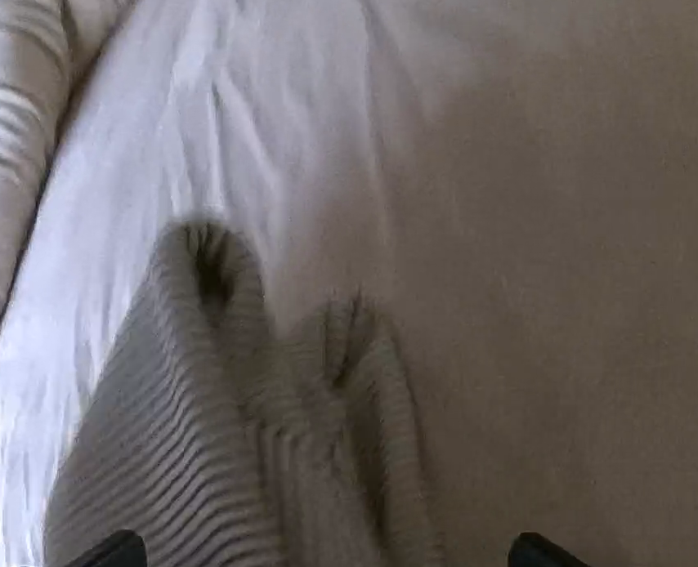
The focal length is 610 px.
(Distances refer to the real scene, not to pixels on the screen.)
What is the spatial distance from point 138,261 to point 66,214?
17.7cm

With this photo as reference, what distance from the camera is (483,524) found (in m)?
0.175

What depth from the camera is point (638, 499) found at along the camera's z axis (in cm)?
15.0

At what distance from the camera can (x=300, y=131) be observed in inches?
12.49

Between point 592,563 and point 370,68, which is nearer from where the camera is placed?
point 592,563

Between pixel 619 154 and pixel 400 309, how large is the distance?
99 mm

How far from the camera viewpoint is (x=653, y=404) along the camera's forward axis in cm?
15.8

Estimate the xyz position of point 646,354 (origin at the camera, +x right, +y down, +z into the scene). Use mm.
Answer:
(88, 18, 165)

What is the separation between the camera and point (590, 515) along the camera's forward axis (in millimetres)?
156

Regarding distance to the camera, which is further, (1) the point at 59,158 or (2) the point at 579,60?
(1) the point at 59,158

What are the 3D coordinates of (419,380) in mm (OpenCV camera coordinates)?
(25, 33, 211)

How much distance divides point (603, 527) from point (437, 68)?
0.206m

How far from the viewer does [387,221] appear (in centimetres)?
25.2

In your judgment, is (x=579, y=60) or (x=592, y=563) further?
(x=579, y=60)

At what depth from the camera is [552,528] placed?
0.162 meters

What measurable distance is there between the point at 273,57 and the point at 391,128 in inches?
5.48

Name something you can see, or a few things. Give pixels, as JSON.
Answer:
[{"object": "striped garment", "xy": [185, 497]}]

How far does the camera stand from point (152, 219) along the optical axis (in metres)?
0.386
